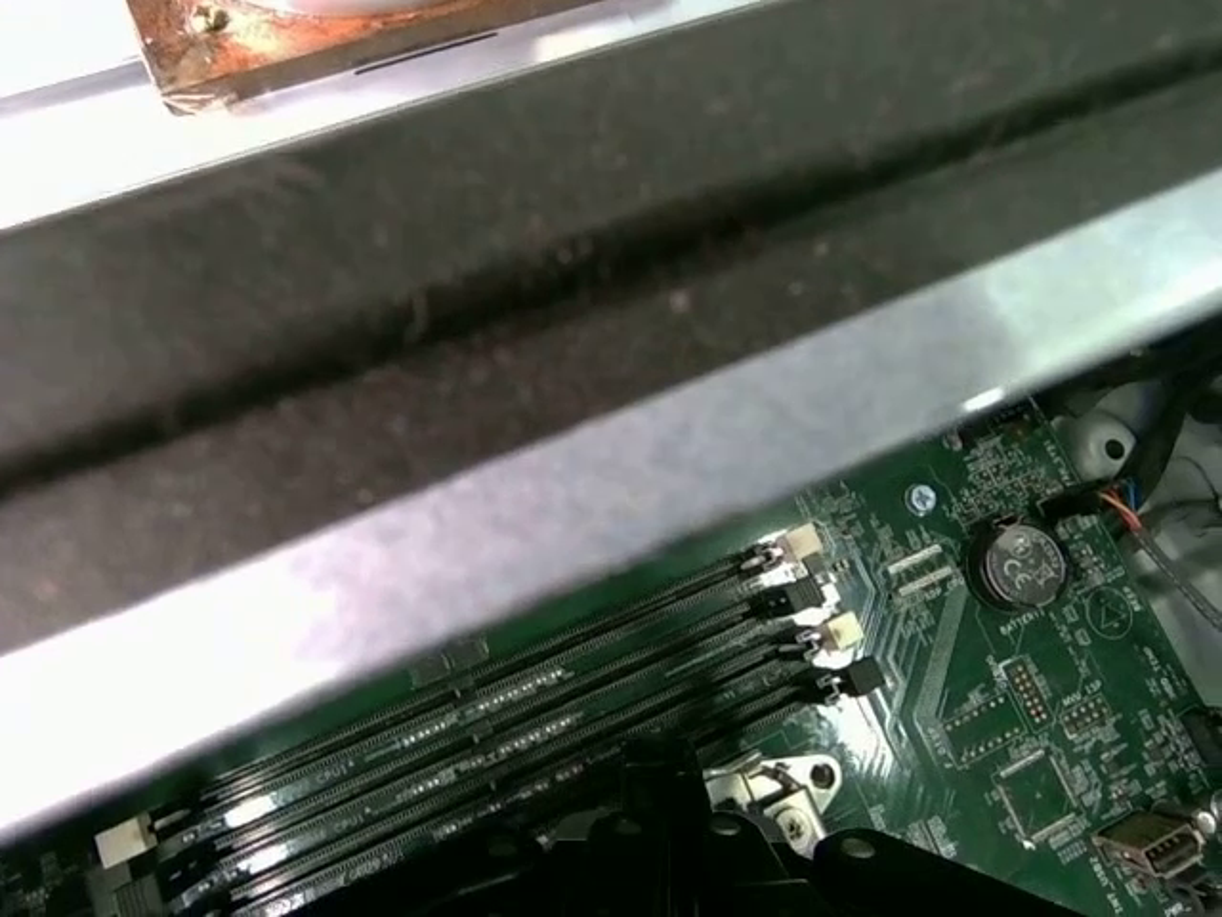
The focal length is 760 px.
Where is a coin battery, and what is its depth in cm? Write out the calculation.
Position in the image: (1016, 562)
Opposite edges: (972, 566), (1066, 566)
Span in the image = 1066 - 972 = 94 px
Real span ≈ 2.3 cm
Distance from the camera = focal length × real span / span in the image = 760 × 2.3 / 94 = 18.6 cm
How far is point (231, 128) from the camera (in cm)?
21.2
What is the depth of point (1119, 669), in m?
0.183
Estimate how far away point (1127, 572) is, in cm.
18.8
